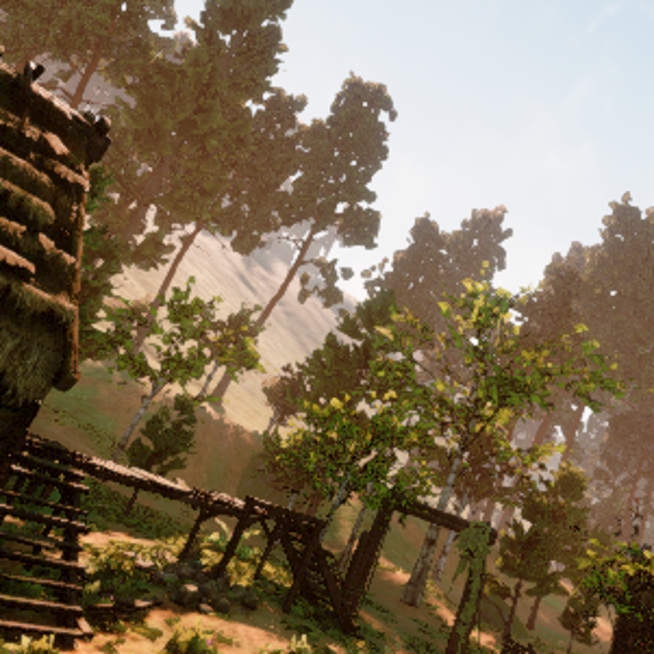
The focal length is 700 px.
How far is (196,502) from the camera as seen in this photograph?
1530 cm

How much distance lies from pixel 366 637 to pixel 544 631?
23.6m

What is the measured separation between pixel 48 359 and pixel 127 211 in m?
44.9

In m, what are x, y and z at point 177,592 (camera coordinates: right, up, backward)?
(-2.46, -4.64, -13.73)

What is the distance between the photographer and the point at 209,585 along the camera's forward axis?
15.0 meters

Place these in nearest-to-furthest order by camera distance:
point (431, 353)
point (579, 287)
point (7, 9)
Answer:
1. point (7, 9)
2. point (579, 287)
3. point (431, 353)

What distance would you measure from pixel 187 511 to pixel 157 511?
3690mm

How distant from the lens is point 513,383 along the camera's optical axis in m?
25.1

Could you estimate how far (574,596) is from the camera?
30.4 meters

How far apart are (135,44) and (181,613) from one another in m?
39.5

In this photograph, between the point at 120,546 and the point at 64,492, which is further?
the point at 120,546

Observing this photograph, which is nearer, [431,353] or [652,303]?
[652,303]

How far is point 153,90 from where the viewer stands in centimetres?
4698

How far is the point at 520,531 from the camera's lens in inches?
1195

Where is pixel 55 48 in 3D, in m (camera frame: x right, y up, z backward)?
(-15.76, 17.03, -44.90)

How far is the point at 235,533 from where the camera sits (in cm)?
1587

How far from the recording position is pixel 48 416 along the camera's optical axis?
36.6 m

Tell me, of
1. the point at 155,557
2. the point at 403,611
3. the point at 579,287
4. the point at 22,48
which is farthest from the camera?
the point at 579,287

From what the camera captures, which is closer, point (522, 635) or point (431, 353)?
point (522, 635)

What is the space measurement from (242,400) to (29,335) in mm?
58631

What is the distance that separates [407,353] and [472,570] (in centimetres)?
1119

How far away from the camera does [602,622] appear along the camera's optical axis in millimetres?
46448

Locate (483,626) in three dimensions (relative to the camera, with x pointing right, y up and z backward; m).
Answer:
(7.21, -13.22, -31.43)
